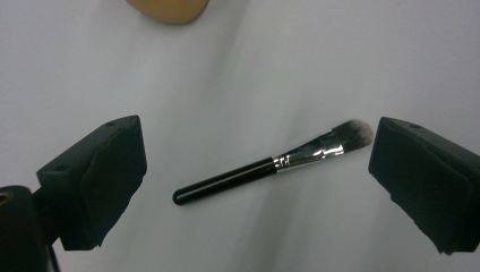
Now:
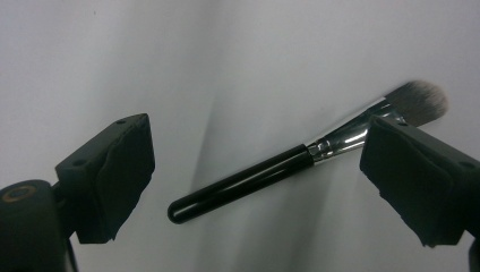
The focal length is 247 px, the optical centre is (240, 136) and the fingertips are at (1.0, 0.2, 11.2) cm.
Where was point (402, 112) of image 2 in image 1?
[342, 140]
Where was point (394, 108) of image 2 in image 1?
[336, 137]
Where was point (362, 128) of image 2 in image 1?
[313, 150]
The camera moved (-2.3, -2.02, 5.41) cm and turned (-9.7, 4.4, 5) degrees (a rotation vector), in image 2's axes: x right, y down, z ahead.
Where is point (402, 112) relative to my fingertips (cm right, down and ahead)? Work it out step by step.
Same point in image 1: (342, 140)
Lens distortion: small
Without the rotation = (342, 140) rotated by (9.7, -4.4, -5) degrees = (320, 90)
Shift in x = 320 − 402 = -82 px
Pixels from centre = 320 − 240 = 80 px
Depth = (focal length × move right − pixels from centre × move ahead) / shift = (247 × (-2.3) − 80 × 5.41) / (-82) = (-568.1 − 432.8) / (-82) = -1000.9 / (-82) = 12.2 cm
Right of the camera = (x − centre x) × depth / focal length = (402 − 240) × 12.2 / 247 = 8.0 cm
Down from the camera = (y − centre y) × depth / focal length = (112 − 136) × 12.2 / 247 = -1.2 cm
From the fingertips = (right, down, depth) − fingertips = (8.0, -1.2, 12.2) − (1.0, 0.2, 11.2) = (7.0, -1.4, 1.0) cm
Between the fingers? no
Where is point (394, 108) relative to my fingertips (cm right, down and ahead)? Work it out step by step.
Same point in image 1: (336, 137)
Lens distortion: small
Without the rotation = (336, 137) rotated by (9.7, -4.4, -5) degrees = (314, 88)
Shift in x = 314 − 394 = -80 px
Pixels from centre = 314 − 240 = 74 px
Depth = (focal length × move right − pixels from centre × move ahead) / shift = (247 × (-2.3) − 74 × 5.41) / (-80) = (-568.1 − 400.34) / (-80) = -968.44 / (-80) = 12.1 cm
Right of the camera ≈ 7.7 cm
Down from the camera ≈ -1.4 cm
From the fingertips = (right, down, depth) − fingertips = (7.7, -1.4, 12.1) − (1.0, 0.2, 11.2) = (6.7, -1.6, 0.9) cm
Between the fingers? no
